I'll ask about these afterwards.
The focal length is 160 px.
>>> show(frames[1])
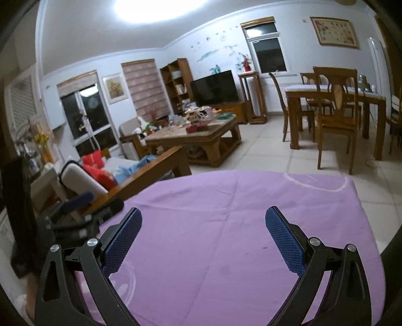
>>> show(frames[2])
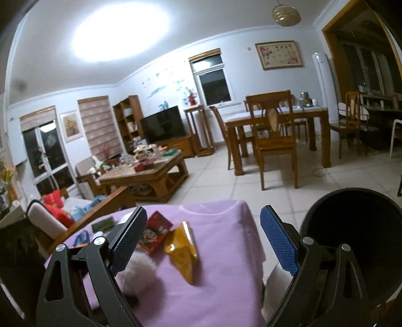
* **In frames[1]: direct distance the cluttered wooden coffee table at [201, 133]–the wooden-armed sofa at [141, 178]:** 115 cm
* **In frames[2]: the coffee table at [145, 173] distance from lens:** 193 cm
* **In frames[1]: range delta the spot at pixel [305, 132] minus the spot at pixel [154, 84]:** -183 cm
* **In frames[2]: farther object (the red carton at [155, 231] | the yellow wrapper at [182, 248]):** The red carton
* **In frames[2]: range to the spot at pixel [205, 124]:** 355 cm
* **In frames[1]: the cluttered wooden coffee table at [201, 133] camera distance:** 190 cm
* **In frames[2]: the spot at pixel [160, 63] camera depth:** 350 cm
